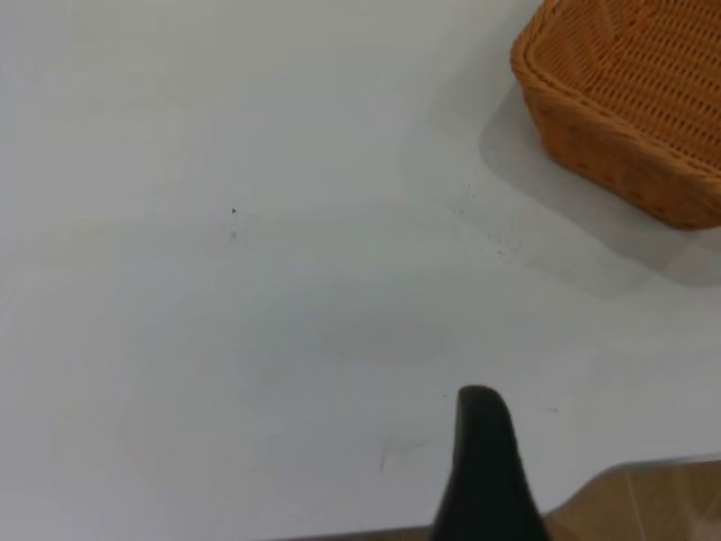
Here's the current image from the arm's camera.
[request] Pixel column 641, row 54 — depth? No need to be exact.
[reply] 21 inches
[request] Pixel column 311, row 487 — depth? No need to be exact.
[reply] 16 inches
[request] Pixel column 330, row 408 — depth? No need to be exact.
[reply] 17 inches
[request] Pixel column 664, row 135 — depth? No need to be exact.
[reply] 20 inches
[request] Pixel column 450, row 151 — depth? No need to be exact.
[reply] 21 inches
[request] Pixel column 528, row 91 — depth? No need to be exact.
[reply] 17 inches
